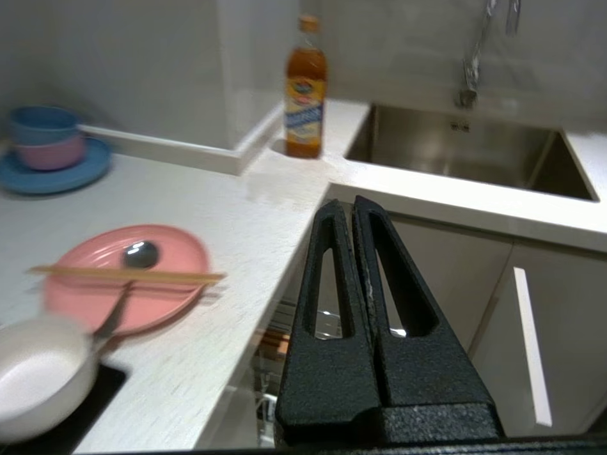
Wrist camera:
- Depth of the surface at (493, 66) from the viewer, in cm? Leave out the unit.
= 111.2
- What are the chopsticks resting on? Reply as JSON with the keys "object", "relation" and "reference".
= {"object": "chopsticks", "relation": "on", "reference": "pink plate"}
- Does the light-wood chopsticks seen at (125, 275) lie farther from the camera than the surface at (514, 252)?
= No.
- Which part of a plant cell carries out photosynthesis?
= The chloroplast
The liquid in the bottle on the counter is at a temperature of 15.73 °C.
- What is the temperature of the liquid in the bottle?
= 15.73 °C
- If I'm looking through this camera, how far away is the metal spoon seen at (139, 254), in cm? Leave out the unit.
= 59.1
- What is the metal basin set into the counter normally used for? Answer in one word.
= Washing
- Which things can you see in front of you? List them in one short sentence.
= I can see a bottle, a sink with a faucet, a plate, chopsticks, a spoon, a white pan or bowl, some stacked blue and pink dishes, and my black gripper fingers.
